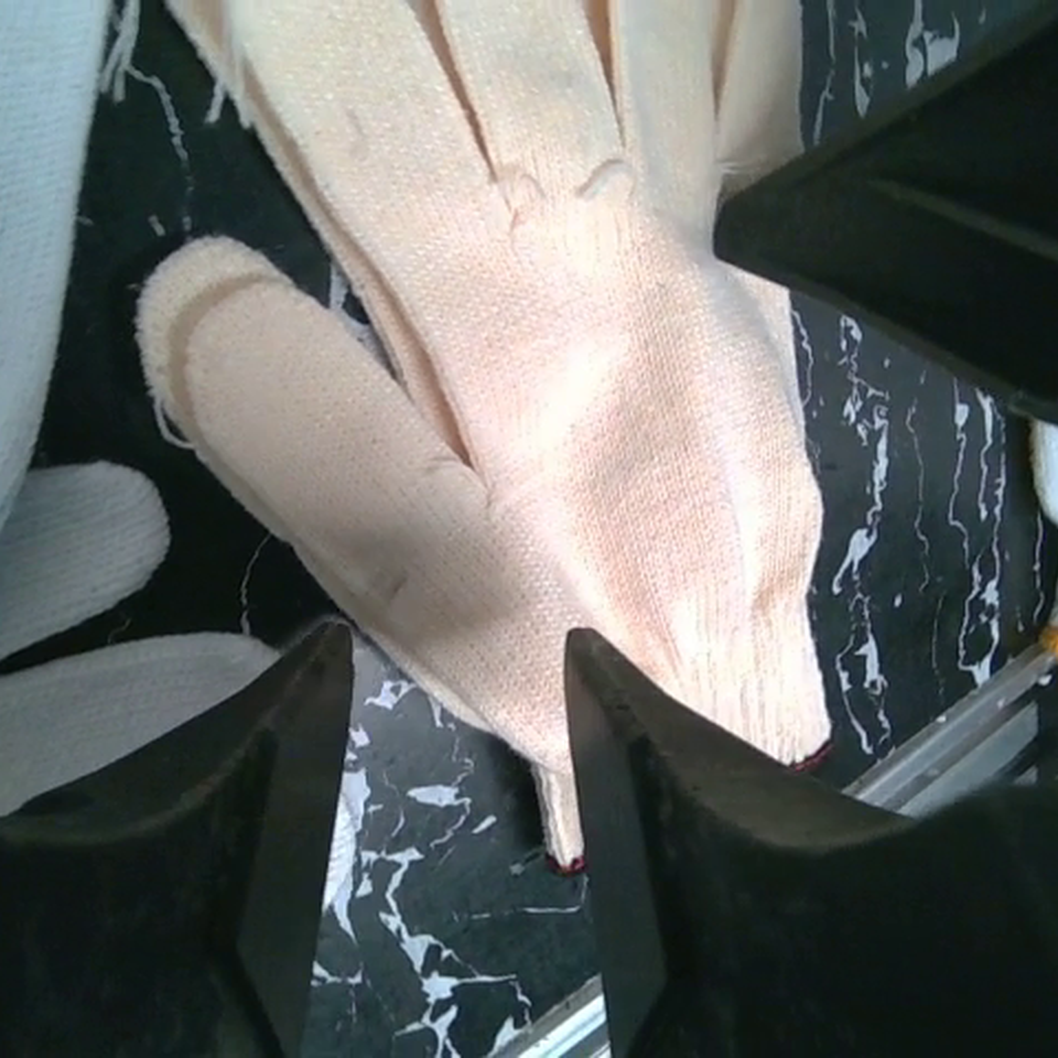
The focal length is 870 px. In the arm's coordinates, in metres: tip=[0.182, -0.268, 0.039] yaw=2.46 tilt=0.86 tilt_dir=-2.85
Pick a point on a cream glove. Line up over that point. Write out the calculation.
Cream glove: at (510, 199)
Spot straight below the gripper: (416, 624)
Error right in the picture ≈ 0.022 m
Error up in the picture ≈ 0.077 m
Picture right, in the arm's axes = (cos(yaw), sin(yaw)) = (cos(2.46), sin(2.46)) = (-0.777, 0.630)
Picture up, in the arm's axes = (-sin(yaw), cos(yaw)) = (-0.630, -0.777)
Move = error right * picture right + error up * picture up = 0.022 * (-0.777, 0.630) + 0.077 * (-0.630, -0.777) = (-0.066, -0.046) m
Target = tip + move = (0.182, -0.268) + (-0.066, -0.046) = (0.116, -0.314) m
Length of the move = sqrt((-0.066)^2 + (-0.046)^2) = 0.080 m
Already lined up (within 0.02 m)? 0.080 >= 0.02, so no
